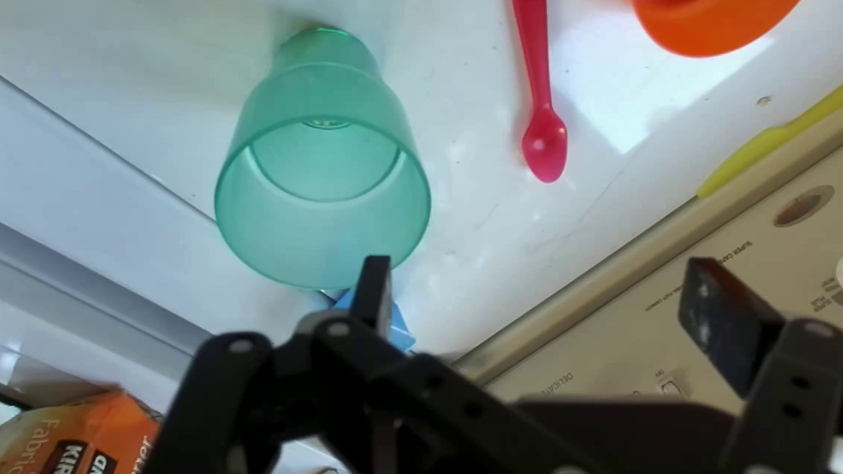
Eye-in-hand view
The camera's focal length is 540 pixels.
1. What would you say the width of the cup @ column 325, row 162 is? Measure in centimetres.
8.6
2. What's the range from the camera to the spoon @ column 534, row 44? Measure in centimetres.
33.3
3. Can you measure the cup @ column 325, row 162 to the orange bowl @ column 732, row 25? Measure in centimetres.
25.4
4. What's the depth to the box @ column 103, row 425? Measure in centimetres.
42.6
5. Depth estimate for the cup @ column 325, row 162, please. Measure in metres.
0.296
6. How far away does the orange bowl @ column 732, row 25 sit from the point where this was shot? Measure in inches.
12.8
